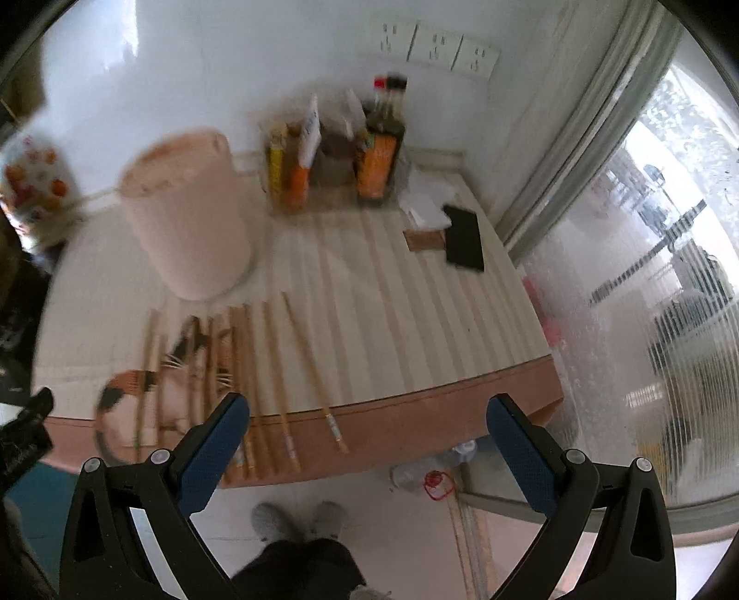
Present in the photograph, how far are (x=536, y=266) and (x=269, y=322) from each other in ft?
1.901

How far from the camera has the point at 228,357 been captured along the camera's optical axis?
13.54 inches

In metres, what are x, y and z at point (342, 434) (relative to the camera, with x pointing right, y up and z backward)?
(-0.032, -0.148, -0.329)

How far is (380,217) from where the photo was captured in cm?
48.6

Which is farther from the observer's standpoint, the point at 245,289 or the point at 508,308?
the point at 508,308

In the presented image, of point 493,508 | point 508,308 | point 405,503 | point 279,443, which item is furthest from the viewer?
point 405,503

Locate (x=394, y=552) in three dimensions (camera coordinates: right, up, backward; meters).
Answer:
(0.106, -0.955, -0.837)

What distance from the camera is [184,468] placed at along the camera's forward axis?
61mm

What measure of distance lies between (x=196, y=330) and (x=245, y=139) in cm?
35.8

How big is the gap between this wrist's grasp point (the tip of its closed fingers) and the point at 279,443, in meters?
0.243

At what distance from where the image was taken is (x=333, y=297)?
1.333 feet

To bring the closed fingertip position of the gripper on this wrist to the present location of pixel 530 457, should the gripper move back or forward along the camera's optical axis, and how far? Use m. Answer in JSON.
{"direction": "back", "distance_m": 0.057}

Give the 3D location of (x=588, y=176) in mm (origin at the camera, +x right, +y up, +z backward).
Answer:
(426, 264, -379)

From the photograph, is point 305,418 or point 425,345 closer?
point 305,418

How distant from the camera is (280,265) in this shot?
16.31 inches

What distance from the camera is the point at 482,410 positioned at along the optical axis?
374 mm

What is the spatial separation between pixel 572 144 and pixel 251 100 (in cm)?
58.4

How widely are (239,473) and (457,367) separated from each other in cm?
32.7

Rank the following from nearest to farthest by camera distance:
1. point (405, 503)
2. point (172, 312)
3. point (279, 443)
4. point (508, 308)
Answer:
point (279, 443) < point (172, 312) < point (508, 308) < point (405, 503)

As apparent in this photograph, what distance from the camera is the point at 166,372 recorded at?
317 millimetres

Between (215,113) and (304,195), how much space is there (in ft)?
0.785

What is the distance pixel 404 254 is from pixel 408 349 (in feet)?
0.530

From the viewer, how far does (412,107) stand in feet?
1.447

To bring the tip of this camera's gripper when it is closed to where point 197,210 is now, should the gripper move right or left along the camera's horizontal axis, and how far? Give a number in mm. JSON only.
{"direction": "left", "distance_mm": 167}

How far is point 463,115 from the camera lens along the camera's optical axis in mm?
464

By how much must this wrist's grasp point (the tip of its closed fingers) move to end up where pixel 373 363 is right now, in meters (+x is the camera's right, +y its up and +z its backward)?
(0.007, -0.031, -0.247)

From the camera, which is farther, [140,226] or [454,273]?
[454,273]
